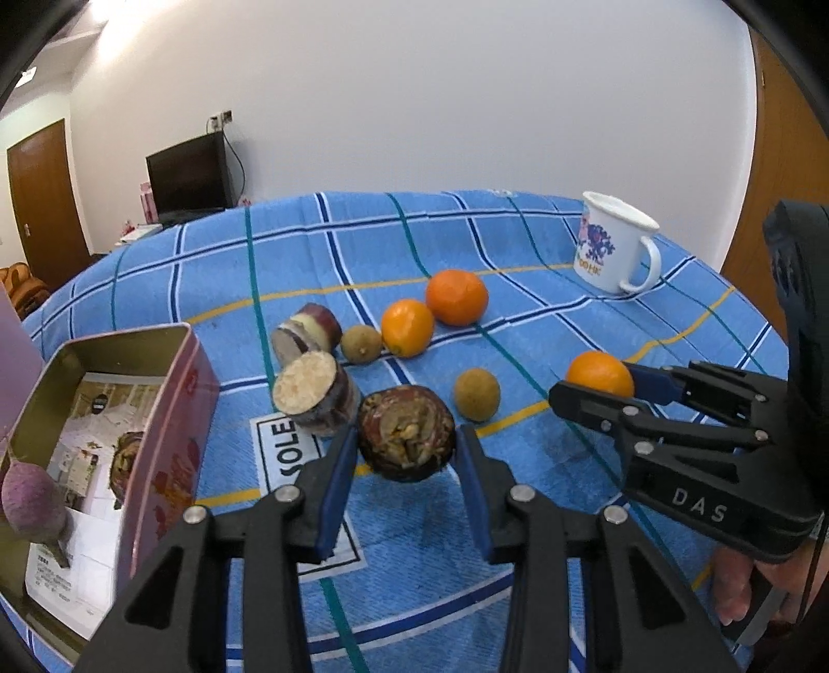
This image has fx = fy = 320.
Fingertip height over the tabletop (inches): 1
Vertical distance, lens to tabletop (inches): 5
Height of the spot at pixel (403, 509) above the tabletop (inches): 0
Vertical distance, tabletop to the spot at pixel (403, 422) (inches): 2
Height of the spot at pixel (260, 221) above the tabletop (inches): 2
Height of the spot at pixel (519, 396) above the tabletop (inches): 0
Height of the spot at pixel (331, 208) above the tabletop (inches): 2
